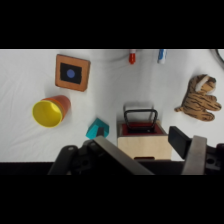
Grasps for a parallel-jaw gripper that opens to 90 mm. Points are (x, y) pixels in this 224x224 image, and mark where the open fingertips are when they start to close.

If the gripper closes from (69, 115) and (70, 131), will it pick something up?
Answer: No

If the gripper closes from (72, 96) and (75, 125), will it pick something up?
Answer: No

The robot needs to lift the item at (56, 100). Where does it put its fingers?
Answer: [[40, 98], [62, 123]]

